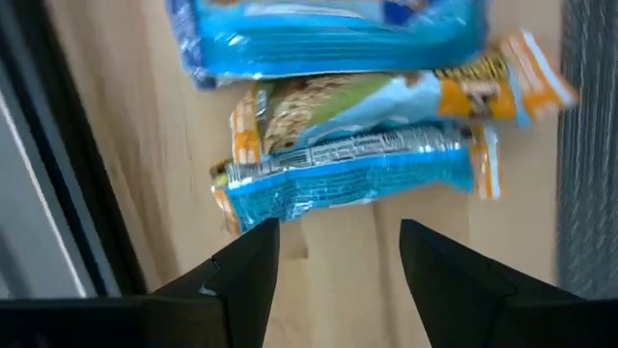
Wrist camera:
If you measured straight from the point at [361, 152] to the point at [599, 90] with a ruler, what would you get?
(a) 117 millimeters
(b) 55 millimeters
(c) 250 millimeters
a
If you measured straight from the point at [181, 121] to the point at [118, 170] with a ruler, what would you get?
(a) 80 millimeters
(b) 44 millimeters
b
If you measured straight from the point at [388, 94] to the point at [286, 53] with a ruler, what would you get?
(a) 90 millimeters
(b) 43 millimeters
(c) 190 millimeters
b
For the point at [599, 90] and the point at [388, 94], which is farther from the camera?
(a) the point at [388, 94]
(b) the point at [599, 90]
b
